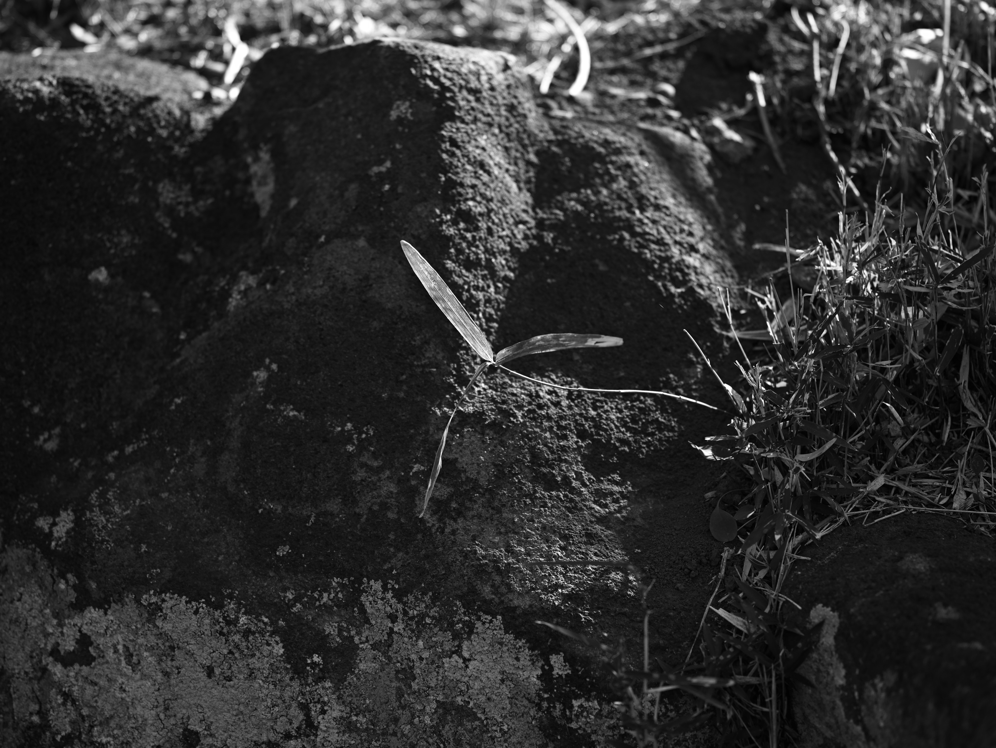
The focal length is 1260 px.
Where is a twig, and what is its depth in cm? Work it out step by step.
Position in the image: (653, 51)
Endpoints: (596, 67), (708, 32)
Size in pixels = sqrt((708 - 596)^2 + (67 - 32)^2) = 117 px
Actual size ≈ 7.3 cm
Depth = focal length * actual size / size in pixels = 1260 * 7.3 / 117 = 78.6 cm
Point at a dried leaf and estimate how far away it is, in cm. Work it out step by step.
Position in the image: (555, 345)
Endpoints: (495, 356), (621, 338)
Size in pixels = sqrt((621 - 495)^2 + (356 - 338)^2) = 127 px
Actual size ≈ 5.6 cm
Depth = focal length * actual size / size in pixels = 1260 * 5.6 / 127 = 55.6 cm
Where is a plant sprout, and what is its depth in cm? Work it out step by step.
Position in the image: (503, 355)
Endpoints: (401, 247), (718, 408)
Size in pixels = sqrt((718 - 401)^2 + (408 - 247)^2) = 356 px
Actual size ≈ 15.9 cm
Depth = focal length * actual size / size in pixels = 1260 * 15.9 / 356 = 56.3 cm
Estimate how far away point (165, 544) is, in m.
0.556
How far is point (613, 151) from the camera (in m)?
0.659
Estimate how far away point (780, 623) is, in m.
0.515
